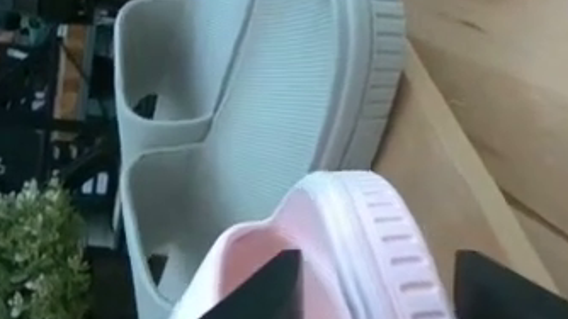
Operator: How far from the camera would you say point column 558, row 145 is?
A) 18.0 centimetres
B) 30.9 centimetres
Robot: A) 18.0 centimetres
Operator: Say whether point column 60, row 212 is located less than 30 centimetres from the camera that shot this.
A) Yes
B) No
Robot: B) No
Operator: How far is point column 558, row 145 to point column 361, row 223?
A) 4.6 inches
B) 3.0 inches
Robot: A) 4.6 inches
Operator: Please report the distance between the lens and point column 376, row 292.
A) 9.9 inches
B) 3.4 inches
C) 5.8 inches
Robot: B) 3.4 inches
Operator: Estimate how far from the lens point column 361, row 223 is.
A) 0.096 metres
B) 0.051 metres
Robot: A) 0.096 metres
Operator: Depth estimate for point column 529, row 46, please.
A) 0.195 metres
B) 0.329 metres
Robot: A) 0.195 metres
